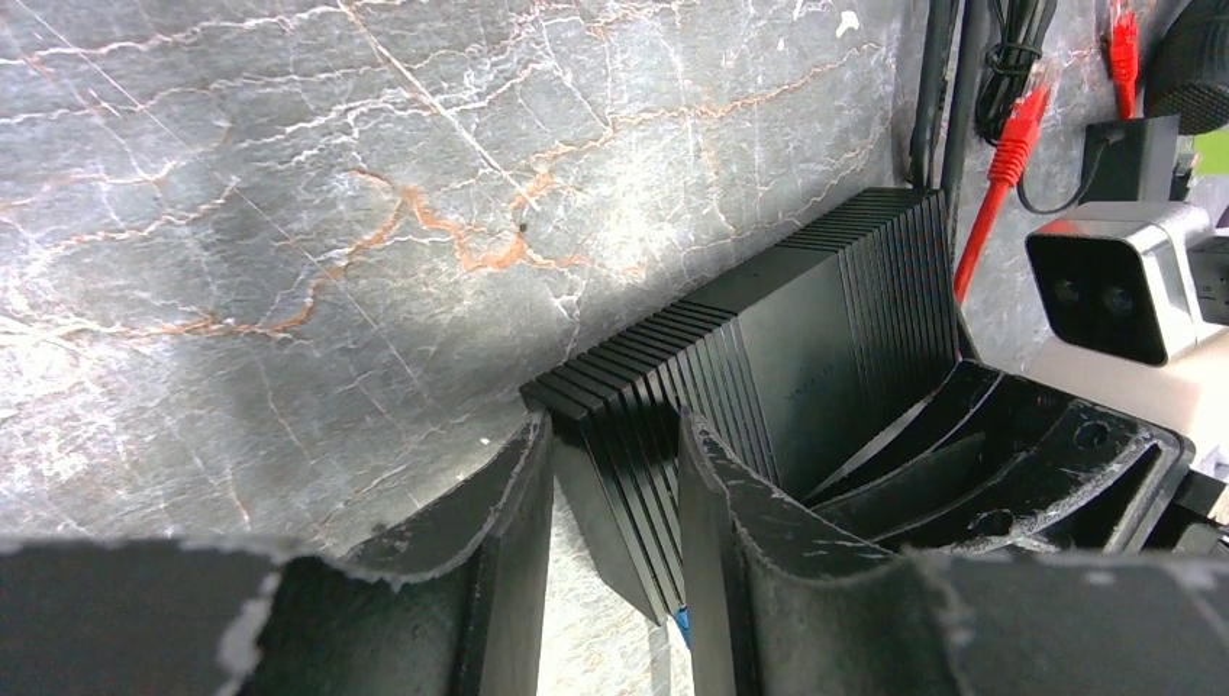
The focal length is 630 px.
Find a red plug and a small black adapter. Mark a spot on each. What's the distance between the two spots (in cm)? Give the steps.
Red plug: pixel (1119, 51), depth ≈ 28.2 cm
Small black adapter: pixel (1132, 174), depth ≈ 28.3 cm
Offset in the image plane ≈ 5.6 cm
Depth offset = 28.3 − 28.2 = 0.1 cm
Straight-line distance = √(offset in the image plane² + depth offset²) = √(5.6² + 0.1²) = 5.6 cm
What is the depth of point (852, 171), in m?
0.21
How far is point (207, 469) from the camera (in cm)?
12.1
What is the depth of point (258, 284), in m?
0.12
